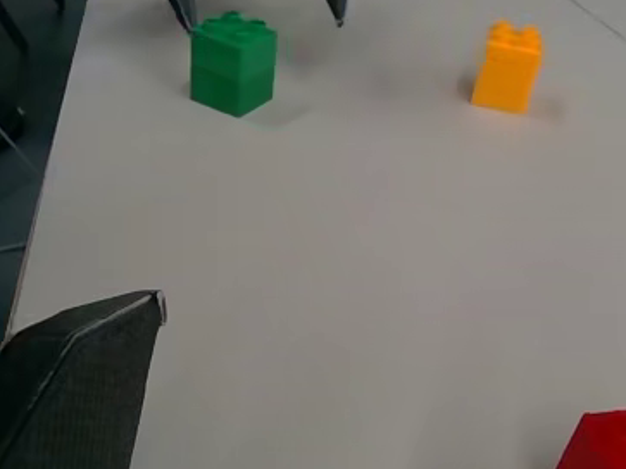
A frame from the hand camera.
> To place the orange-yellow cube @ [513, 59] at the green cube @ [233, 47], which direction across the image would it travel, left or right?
Left
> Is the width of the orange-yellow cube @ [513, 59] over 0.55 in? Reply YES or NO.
YES
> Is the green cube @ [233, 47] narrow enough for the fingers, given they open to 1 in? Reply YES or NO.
NO
